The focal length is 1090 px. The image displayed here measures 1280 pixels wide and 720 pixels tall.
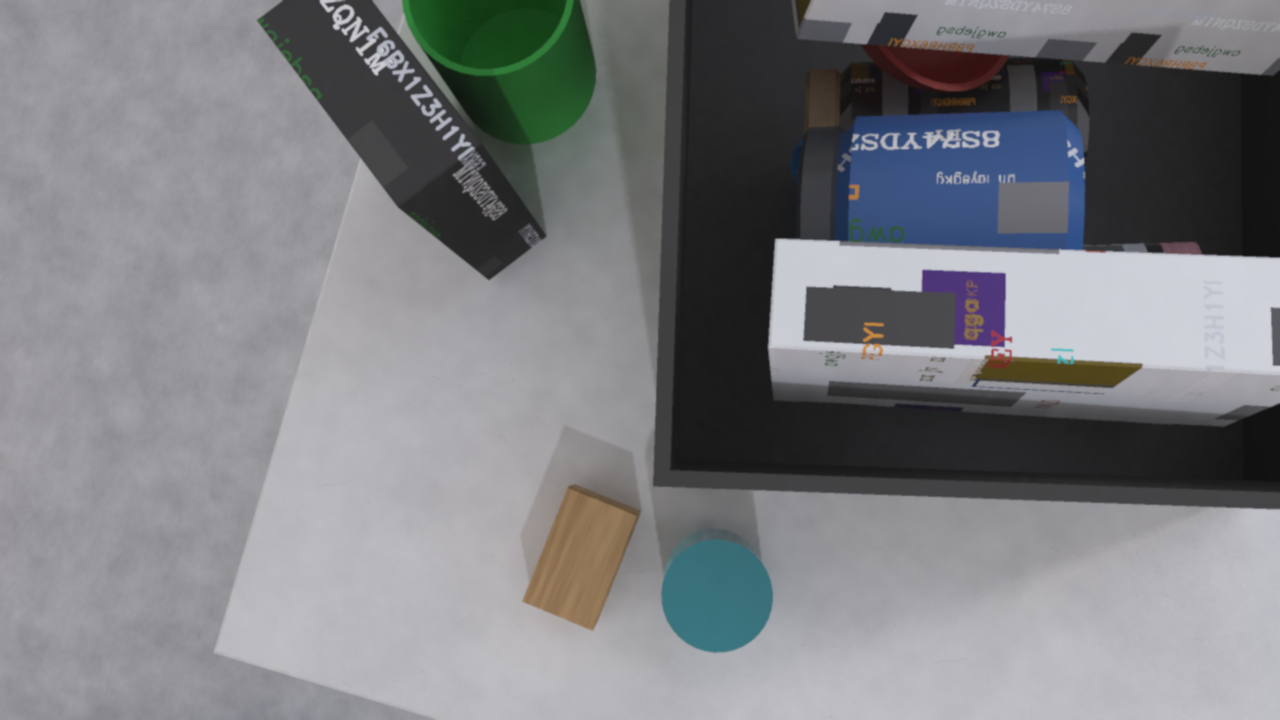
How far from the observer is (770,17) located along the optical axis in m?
0.586

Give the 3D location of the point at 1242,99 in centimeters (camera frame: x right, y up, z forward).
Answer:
(31.5, 13.6, 56.9)

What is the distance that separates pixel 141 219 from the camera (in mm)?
1500

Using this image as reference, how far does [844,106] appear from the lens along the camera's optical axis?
471mm

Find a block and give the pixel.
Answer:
(581, 556)

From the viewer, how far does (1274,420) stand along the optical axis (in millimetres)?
528

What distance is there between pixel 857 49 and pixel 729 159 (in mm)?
91

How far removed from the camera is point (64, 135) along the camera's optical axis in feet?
4.969

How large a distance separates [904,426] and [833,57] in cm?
20.0

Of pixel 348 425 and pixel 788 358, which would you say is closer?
pixel 788 358

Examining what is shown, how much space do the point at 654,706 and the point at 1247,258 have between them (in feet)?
1.198

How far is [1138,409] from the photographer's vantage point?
14.74 inches

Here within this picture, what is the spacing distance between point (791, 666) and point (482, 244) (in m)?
0.267

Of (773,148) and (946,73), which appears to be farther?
(773,148)

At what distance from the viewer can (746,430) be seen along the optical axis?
22.44 inches

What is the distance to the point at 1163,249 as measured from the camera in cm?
49.4

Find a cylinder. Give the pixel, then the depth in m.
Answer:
(716,591), 0.503 m

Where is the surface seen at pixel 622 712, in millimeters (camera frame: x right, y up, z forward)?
(-9, -183, 565)

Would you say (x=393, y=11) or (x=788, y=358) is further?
(x=393, y=11)
